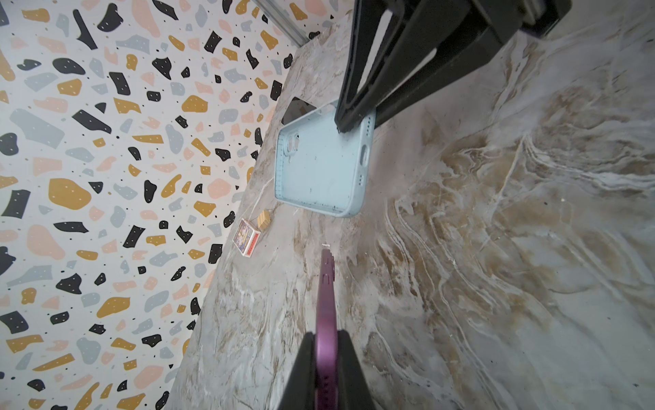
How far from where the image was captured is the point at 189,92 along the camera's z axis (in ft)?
1.912

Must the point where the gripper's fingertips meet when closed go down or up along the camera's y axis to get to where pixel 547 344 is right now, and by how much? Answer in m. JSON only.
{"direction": "down", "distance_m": 0.034}

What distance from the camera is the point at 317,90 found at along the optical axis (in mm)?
524

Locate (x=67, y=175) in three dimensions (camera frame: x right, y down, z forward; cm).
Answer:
(-52.9, -7.9, 47.5)

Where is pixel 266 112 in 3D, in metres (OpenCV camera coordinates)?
(-0.175, -0.298, 0.710)

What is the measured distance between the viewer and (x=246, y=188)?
25.84 inches

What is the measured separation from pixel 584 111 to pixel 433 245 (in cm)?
15.4

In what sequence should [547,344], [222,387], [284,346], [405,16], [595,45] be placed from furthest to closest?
[222,387]
[284,346]
[595,45]
[547,344]
[405,16]

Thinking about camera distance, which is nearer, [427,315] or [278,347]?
[427,315]

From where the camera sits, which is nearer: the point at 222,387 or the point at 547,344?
the point at 547,344

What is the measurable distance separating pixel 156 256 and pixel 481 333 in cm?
68.4

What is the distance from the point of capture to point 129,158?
0.530 meters

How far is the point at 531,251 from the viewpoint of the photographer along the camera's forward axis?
0.183m

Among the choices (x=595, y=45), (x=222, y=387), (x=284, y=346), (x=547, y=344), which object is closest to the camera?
(x=547, y=344)

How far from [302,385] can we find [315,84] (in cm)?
58.1

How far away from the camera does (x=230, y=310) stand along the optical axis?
51.0cm

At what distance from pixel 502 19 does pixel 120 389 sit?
894mm

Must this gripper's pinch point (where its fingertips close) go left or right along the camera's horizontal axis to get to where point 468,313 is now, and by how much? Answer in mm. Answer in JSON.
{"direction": "right", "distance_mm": 127}

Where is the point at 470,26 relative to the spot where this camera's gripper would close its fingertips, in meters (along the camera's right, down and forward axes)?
(0.068, -0.131, 0.010)

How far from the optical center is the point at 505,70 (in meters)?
0.239

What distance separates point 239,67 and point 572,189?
73.5 centimetres

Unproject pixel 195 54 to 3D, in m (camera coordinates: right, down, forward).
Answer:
(-0.323, -0.381, 0.579)

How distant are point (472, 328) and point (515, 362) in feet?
0.104

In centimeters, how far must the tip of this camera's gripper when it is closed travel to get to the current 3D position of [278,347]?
31.0

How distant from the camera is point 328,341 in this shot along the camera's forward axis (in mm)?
83

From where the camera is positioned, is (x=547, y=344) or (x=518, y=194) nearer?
(x=547, y=344)

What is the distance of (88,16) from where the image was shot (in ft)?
1.517
